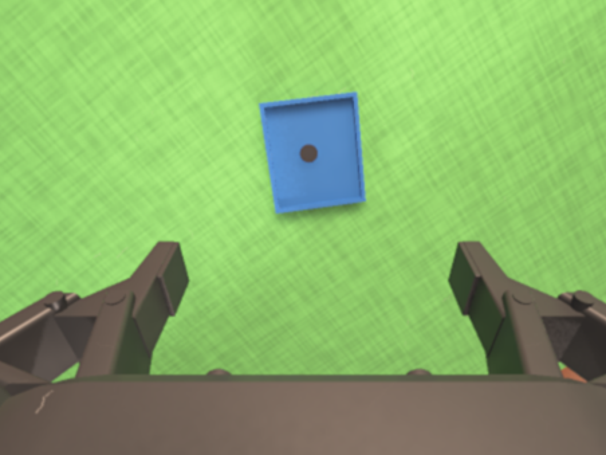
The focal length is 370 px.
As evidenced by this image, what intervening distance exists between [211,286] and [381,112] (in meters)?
0.273

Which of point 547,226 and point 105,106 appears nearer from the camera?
point 105,106

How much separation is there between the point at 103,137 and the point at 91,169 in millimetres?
36

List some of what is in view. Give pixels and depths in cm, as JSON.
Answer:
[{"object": "tray", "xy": [331, 142], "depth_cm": 39.4}, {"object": "coin", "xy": [309, 153], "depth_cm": 39.4}]

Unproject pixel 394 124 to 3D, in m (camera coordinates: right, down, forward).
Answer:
(0.099, -0.111, 0.395)

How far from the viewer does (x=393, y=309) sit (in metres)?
0.459

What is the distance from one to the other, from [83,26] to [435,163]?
1.230ft

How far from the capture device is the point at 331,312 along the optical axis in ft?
1.493

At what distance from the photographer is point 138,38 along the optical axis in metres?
0.360

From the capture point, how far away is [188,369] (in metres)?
0.467

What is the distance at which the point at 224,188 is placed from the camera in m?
0.405

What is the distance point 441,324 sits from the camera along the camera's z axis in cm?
46.9

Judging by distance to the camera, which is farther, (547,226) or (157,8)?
(547,226)

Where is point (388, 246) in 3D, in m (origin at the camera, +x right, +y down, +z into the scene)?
(0.101, 0.022, 0.434)

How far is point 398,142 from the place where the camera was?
0.401m

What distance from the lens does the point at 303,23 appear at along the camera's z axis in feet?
1.191

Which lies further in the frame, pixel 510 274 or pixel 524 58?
pixel 510 274

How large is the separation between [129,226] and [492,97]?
417 mm
